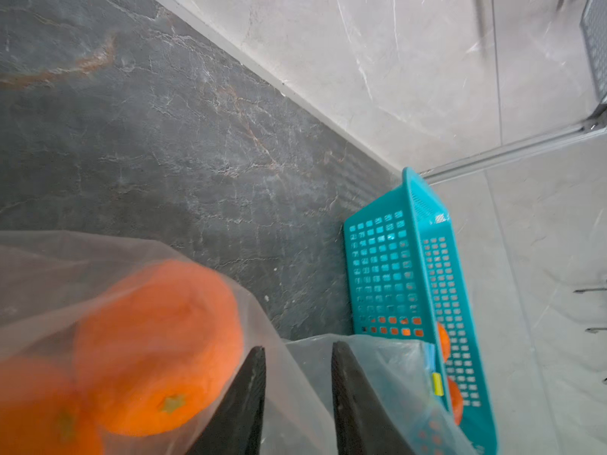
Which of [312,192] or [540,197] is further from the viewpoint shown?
[540,197]

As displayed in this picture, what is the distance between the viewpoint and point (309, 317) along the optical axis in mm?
269

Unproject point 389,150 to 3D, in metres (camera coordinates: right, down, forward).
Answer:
(0.199, -0.170, 0.592)

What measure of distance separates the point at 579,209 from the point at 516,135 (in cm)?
20.9

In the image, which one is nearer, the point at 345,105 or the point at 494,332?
the point at 345,105

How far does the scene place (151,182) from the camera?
167mm

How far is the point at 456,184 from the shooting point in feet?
2.46

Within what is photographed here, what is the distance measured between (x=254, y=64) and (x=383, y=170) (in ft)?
1.18

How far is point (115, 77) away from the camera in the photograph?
0.16 meters

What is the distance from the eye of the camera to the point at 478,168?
0.71m

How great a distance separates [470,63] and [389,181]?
0.25 metres

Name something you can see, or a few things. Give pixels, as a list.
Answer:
- oranges [161, 346]

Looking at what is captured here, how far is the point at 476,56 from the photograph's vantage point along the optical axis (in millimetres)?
349

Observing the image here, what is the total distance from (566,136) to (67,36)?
0.89 meters

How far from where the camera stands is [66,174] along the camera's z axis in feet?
0.44

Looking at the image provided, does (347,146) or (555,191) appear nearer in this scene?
(347,146)

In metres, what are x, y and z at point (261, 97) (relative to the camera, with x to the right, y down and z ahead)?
(-0.046, -0.134, 0.275)

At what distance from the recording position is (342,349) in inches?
3.56
